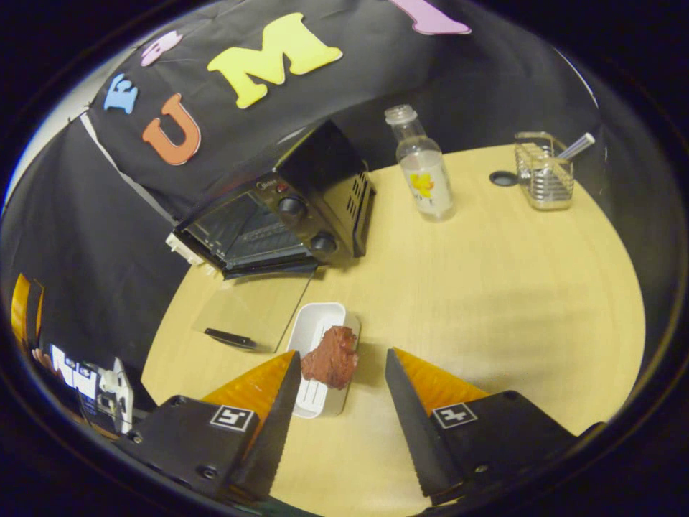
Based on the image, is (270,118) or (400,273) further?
(270,118)

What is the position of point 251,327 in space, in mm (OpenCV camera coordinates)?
(-166, 140, 373)

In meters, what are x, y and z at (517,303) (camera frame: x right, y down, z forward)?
(0.191, 0.054, 0.197)

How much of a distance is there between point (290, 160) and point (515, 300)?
1.036 feet

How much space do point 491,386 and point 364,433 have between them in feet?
0.465

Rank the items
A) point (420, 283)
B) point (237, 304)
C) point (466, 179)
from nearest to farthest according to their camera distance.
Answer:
point (420, 283)
point (466, 179)
point (237, 304)

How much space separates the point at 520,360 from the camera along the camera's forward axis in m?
0.156

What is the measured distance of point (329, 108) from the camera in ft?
1.541

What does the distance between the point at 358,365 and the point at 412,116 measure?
1.105 feet

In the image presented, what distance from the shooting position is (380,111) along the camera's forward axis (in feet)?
1.507

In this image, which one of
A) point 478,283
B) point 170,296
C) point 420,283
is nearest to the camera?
point 478,283

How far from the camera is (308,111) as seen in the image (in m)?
0.480

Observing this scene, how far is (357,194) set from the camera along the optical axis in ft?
1.236

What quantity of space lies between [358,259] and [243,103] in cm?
58.0

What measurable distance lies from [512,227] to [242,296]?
50.9 cm

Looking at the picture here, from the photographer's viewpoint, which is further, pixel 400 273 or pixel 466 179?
pixel 466 179

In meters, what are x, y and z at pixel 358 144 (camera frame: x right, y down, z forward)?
(0.039, -0.343, 0.546)

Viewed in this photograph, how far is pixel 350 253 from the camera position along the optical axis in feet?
1.078

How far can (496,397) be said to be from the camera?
65 millimetres

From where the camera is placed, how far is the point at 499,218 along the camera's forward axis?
10.93 inches

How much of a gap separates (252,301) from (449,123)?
65.9 cm

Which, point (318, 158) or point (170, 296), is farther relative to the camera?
point (170, 296)

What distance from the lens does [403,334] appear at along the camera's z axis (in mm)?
244
